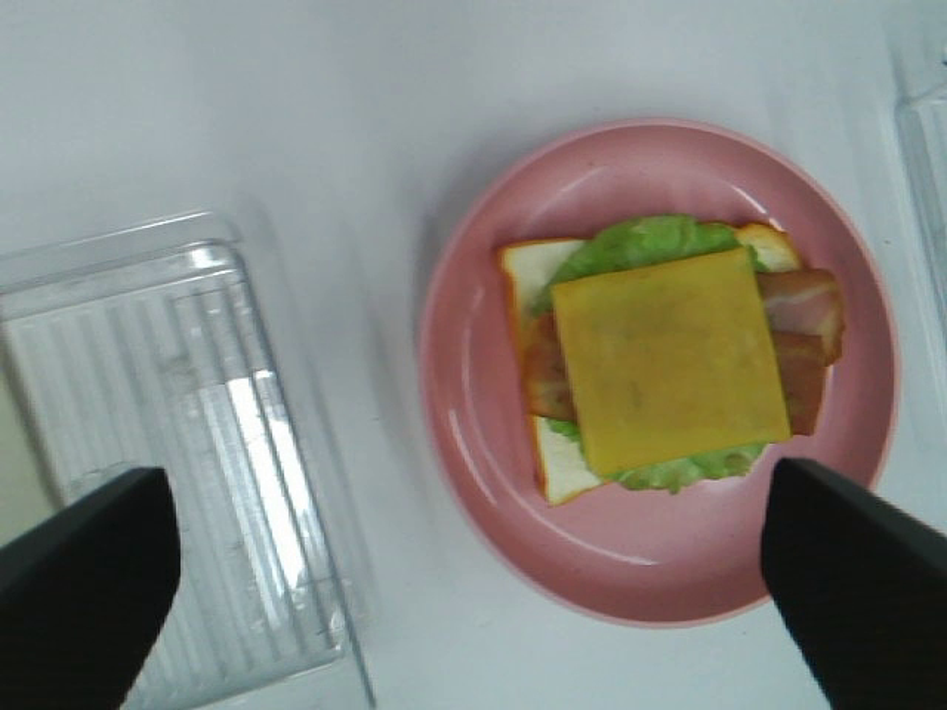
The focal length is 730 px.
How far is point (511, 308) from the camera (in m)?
0.30
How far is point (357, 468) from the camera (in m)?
0.31
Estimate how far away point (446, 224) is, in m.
0.32
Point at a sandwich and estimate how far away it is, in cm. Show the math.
Location: (678, 339)
Endpoints: (521, 379), (841, 322)
Size in pixels = sqrt((841 - 521)**2 + (379 - 322)**2) = 325 px
True size ~ 14.0 cm
Depth = focal length * true size / size in pixels = 730 * 14.0 / 325 = 31.4 cm
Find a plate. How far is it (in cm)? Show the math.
Location: (648, 558)
Endpoints: (489, 541), (820, 187)
Size in pixels = sqrt((820 - 489)**2 + (541 - 187)**2) = 485 px
True size ~ 20.1 cm
Depth = focal length * true size / size in pixels = 730 * 20.1 / 485 = 30.3 cm
